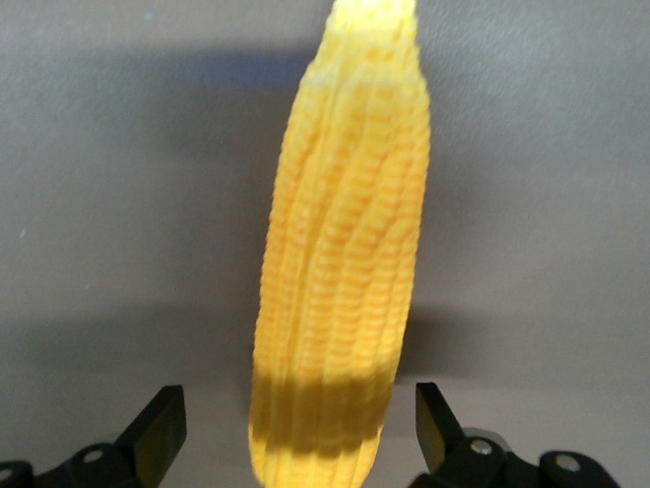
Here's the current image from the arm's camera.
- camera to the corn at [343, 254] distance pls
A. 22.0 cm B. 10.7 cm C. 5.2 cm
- B
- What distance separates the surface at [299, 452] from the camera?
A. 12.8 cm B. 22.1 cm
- A
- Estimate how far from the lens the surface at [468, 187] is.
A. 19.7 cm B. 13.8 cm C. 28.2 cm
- B
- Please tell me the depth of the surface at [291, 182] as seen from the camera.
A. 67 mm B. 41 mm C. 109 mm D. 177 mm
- C
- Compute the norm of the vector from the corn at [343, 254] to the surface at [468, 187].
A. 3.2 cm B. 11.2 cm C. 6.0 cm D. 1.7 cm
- C
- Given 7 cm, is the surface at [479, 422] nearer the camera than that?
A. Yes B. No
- B
